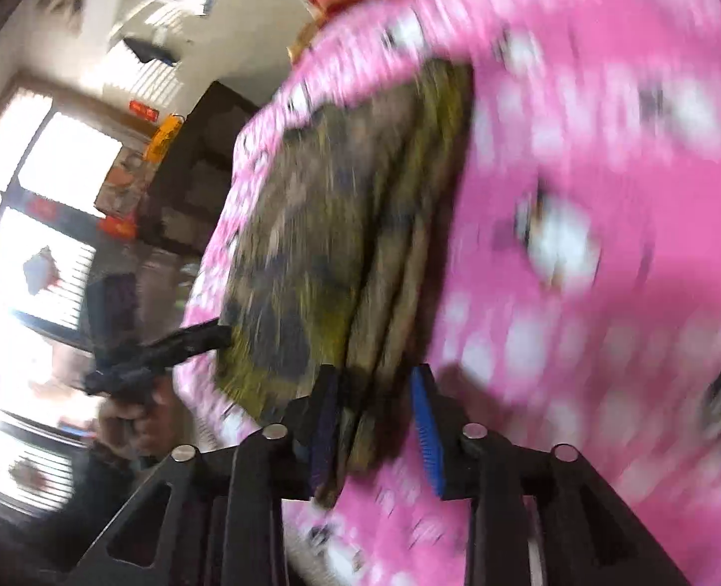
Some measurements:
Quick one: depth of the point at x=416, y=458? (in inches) 4.8 in
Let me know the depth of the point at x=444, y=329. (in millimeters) 128 mm
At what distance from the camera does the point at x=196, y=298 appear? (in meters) 0.412 m
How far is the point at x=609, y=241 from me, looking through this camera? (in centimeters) 8.5 cm
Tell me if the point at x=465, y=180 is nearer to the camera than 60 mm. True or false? false
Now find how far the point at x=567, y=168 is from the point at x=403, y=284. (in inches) 3.6 in
